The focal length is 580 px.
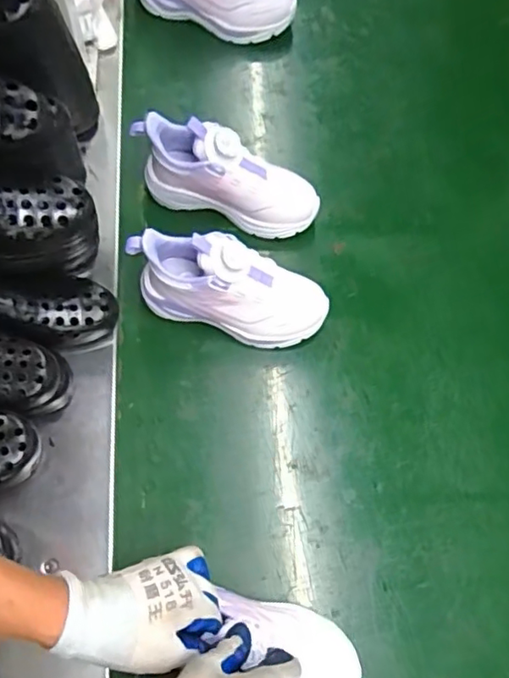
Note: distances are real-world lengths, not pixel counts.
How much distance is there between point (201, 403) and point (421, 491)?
260mm

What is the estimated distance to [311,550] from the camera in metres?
0.581

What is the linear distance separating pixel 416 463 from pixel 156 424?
0.289 metres

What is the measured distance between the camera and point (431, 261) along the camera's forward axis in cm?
73.3

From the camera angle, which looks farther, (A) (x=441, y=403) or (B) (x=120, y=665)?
(A) (x=441, y=403)

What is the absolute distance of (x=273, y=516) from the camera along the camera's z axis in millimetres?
591

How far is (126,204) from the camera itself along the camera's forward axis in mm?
754

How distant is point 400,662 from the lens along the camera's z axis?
0.537 m

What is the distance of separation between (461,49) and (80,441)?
2.459ft

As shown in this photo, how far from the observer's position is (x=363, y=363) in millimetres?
669

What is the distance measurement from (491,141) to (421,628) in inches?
24.62

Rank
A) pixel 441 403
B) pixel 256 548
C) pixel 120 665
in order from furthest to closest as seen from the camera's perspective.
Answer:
pixel 441 403 > pixel 256 548 > pixel 120 665

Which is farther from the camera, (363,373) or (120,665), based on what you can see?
(363,373)

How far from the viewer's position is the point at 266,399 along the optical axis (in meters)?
0.644

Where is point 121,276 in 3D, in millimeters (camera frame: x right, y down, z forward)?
(-151, -57, 673)

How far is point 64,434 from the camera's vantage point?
23.12 inches

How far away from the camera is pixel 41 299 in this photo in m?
0.590

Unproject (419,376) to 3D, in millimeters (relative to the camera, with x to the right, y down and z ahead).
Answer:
(188, 55, 662)

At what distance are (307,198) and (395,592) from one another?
0.452m

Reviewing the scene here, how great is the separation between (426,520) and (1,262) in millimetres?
513

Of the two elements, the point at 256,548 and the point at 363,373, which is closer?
the point at 256,548

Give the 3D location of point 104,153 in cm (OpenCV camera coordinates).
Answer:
(-18.5, -21.1, 76.0)

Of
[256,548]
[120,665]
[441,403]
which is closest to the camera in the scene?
[120,665]
